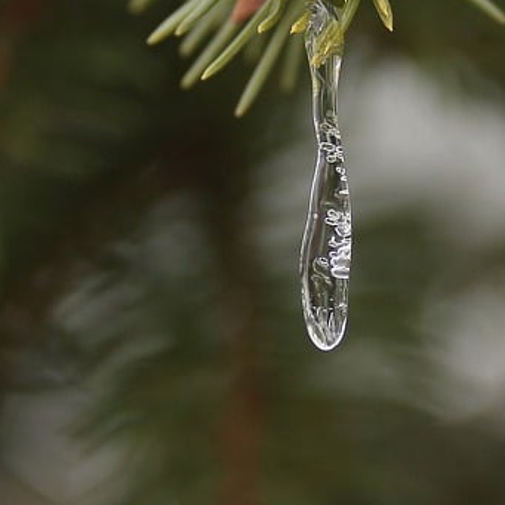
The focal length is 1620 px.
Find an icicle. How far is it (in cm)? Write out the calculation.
Location: (326, 190)
Edge pixels: (326, 3), (326, 350)
Span in the image = 350 - 3 = 347 px
True span ≈ 3.7 cm
Depth = focal length * true span / span in the image = 1620 * 3.7 / 347 = 17.3 cm
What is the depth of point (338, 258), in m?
0.173
